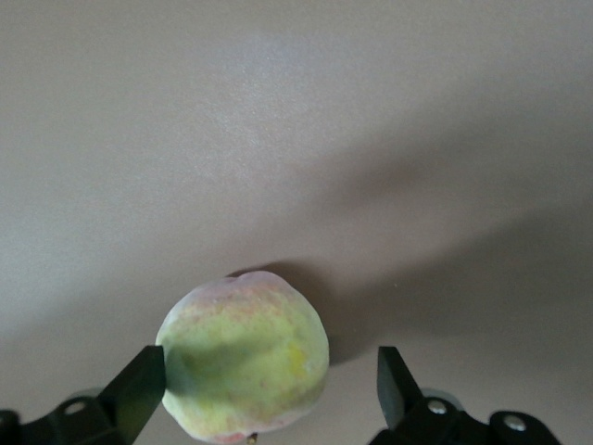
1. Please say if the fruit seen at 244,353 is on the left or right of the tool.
Left.
